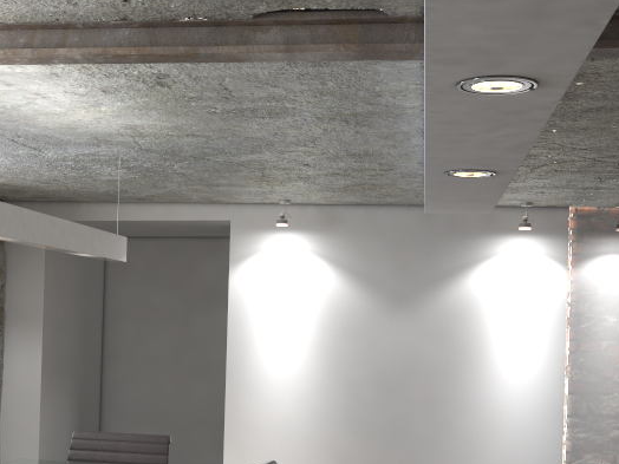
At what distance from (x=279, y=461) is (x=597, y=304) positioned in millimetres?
2407

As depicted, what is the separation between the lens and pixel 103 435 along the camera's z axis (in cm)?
478

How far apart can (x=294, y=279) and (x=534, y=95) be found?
163 inches

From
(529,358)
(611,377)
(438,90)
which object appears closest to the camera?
(438,90)

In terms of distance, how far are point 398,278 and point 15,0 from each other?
4.55 metres

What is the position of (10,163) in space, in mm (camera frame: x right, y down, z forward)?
(-1545, -354, 5361)

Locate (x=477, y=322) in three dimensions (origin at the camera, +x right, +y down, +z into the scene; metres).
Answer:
(1.08, 0.59, 6.77)

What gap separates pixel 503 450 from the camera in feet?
21.9

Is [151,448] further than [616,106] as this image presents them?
Yes

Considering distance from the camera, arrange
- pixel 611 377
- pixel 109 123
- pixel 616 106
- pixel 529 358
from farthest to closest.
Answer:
pixel 529 358 > pixel 611 377 > pixel 109 123 > pixel 616 106

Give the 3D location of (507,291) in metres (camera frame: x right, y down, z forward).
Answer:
(1.26, 0.38, 6.76)

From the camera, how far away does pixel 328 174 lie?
5511 mm

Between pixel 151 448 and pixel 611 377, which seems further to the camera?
pixel 611 377

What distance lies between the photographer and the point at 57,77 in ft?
11.1

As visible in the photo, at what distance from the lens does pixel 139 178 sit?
19.2 ft

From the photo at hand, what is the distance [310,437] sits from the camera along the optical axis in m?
6.82

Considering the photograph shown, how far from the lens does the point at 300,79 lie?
336 cm

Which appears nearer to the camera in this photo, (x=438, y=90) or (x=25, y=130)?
(x=438, y=90)

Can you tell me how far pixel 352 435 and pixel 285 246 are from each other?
1316 millimetres

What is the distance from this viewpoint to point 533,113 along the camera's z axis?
314 cm

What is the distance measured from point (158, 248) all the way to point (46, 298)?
145cm

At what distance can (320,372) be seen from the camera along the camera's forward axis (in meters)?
6.84

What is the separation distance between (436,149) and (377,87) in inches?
17.8
